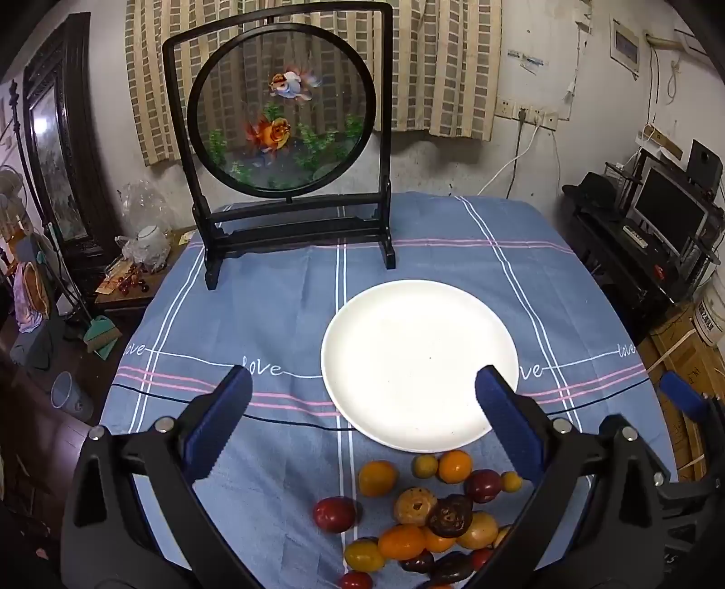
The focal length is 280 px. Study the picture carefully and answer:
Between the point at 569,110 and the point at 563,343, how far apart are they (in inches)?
46.79

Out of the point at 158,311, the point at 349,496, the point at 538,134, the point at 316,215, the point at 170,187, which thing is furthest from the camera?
the point at 170,187

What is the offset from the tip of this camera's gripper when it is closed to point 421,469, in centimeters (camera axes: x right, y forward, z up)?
(6.3, 11.4, -15.9)

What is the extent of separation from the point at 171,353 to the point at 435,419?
1.279 ft

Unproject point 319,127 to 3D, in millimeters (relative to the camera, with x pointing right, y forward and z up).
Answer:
(-67, 382, 249)

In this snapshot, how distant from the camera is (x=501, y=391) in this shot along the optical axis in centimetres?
8.6

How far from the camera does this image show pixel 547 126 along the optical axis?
0.886m

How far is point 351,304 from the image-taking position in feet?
1.284

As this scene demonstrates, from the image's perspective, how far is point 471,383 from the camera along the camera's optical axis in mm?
327

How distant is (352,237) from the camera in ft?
1.727

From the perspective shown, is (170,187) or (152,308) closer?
(152,308)

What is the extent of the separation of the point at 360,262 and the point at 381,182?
151 millimetres

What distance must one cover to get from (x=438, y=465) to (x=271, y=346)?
10.50 inches

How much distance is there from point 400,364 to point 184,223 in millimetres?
1321

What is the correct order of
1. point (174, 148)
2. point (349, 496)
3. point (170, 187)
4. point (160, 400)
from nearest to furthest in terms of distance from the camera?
point (349, 496) → point (160, 400) → point (174, 148) → point (170, 187)

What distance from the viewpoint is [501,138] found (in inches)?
37.46

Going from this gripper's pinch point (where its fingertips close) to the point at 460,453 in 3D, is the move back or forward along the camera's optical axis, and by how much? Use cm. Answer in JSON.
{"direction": "forward", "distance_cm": 11.3}

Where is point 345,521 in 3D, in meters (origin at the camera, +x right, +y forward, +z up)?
(-0.016, 0.196, -0.225)

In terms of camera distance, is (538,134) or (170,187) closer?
(538,134)

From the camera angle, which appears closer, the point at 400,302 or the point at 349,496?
the point at 349,496

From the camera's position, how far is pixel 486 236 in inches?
21.22

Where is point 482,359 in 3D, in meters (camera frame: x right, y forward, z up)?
(0.165, 0.349, -0.099)

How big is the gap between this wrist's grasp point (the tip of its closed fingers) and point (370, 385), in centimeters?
21.8

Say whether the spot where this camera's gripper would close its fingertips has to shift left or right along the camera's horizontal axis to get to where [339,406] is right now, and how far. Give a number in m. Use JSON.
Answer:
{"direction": "left", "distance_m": 0.025}

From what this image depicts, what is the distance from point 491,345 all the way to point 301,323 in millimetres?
278

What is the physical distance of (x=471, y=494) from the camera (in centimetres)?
21.3

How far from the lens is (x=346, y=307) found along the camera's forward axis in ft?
1.266
